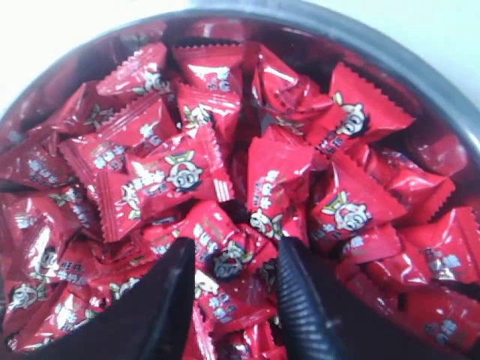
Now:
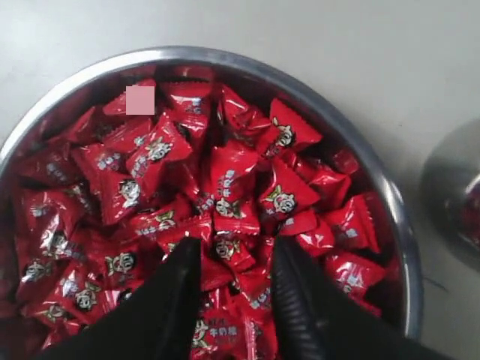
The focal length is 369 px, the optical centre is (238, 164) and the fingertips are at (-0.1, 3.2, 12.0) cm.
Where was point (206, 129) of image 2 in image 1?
[238, 112]
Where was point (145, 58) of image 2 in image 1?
[152, 12]
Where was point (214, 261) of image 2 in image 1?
[251, 291]
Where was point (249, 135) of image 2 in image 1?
[298, 119]
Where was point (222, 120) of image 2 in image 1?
[259, 99]
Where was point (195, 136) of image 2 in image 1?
[223, 123]
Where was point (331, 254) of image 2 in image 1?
[419, 291]
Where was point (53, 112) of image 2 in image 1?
[35, 93]
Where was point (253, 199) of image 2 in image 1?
[305, 210]
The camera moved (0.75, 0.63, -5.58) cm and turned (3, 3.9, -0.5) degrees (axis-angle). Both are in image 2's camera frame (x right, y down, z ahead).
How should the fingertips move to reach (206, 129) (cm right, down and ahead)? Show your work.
Match in image 1: (238, 112)
Lens distortion: small
Without the rotation = (238, 112) rotated by (-3, -3.9, 0.5) degrees = (213, 131)
Shift in x = 213 - 206 = 7 px, too small to triangulate
Depth by eye ~ 19.4 cm
Right of the camera = (x - centre x) * depth / focal length = (206 - 238) * 19.4 / 369 = -1.7 cm
Down from the camera = (y - centre y) * depth / focal length = (129 - 164) * 19.4 / 369 = -1.8 cm
Offset = (right, down, depth) - fingertips = (-1.7, -1.8, 19.4) - (-0.1, 3.2, 12.0) = (-1.6, -5.0, 7.4) cm
Between the fingers? no
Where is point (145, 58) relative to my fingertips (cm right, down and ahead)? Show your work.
Match in image 1: (152, 12)
Lens distortion: small
Without the rotation = (152, 12) rotated by (-3, -3.9, 0.5) degrees = (128, 31)
Shift in y = 31 - 58 = -27 px
Pixels from centre = 31 - 164 = -133 px
Depth = (focal length * move down - pixels from centre * move ahead) / shift = (369 * 0.63 - (-133) * (-5.58)) / (-27) = (232.47 - 742.14) / (-27) = -509.67 / (-27) = 18.9 cm
Right of the camera = (x - centre x) * depth / focal length = (145 - 238) * 18.9 / 369 = -4.8 cm
Down from the camera = (y - centre y) * depth / focal length = (58 - 164) * 18.9 / 369 = -5.4 cm
Offset = (right, down, depth) - fingertips = (-4.8, -5.4, 18.9) - (-0.1, 3.2, 12.0) = (-4.7, -8.6, 6.9) cm
Between the fingers? no
